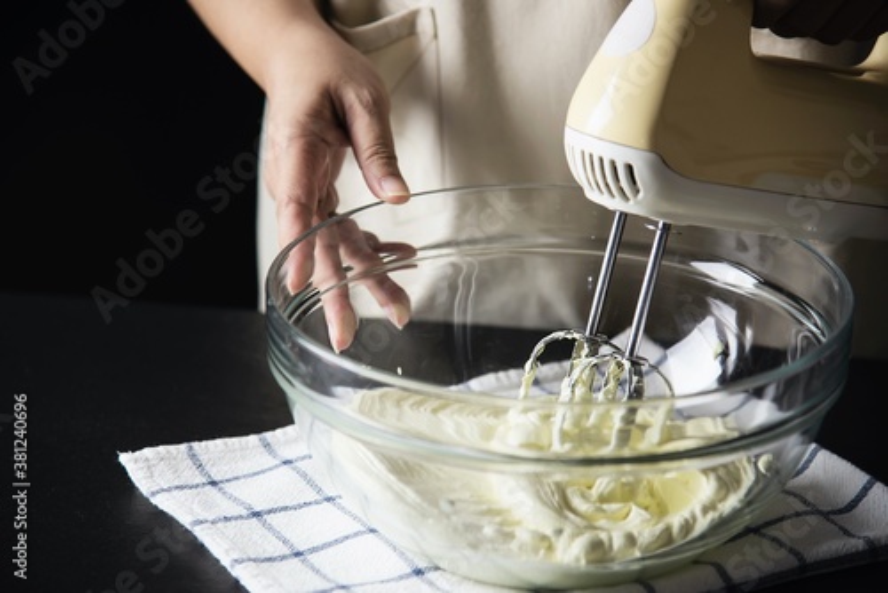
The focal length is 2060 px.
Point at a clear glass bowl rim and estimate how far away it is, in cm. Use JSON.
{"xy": [478, 396], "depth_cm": 80.9}
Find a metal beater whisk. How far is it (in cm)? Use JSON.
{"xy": [595, 347], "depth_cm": 100.7}
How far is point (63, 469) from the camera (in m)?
0.971
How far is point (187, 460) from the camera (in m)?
0.977
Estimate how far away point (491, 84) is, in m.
1.186
